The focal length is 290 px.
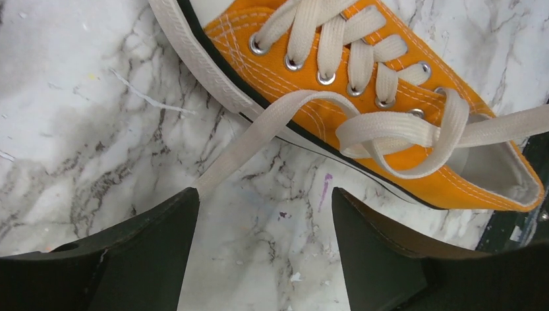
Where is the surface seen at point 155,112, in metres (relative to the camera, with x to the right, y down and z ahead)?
(-0.060, -0.022, 0.144)

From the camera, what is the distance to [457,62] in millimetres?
230

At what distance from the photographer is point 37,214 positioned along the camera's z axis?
12.9cm

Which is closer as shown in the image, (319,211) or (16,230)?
(16,230)

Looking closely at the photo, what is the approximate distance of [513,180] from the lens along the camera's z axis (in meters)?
0.172

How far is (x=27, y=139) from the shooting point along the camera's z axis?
124mm

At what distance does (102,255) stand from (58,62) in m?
0.102

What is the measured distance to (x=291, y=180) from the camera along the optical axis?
0.180m

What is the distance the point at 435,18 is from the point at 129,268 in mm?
250

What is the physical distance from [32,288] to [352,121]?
0.349ft

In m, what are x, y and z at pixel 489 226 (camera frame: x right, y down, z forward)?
(0.216, 0.071, 0.280)

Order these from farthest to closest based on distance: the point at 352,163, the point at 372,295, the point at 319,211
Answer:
the point at 319,211, the point at 352,163, the point at 372,295

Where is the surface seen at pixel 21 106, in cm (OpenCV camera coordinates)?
(-10.8, -2.1, 12.2)

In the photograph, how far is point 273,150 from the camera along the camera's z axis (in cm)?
17.2

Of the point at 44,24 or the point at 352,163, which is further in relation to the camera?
the point at 352,163

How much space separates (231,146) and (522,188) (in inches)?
6.96

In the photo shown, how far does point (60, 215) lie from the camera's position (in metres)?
0.132

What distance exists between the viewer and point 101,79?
132 mm

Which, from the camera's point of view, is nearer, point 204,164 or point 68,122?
point 68,122

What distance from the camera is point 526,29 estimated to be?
262mm

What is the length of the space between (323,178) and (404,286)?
0.408ft

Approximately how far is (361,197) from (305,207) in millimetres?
47

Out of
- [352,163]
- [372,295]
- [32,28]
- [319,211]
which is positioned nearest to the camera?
[372,295]
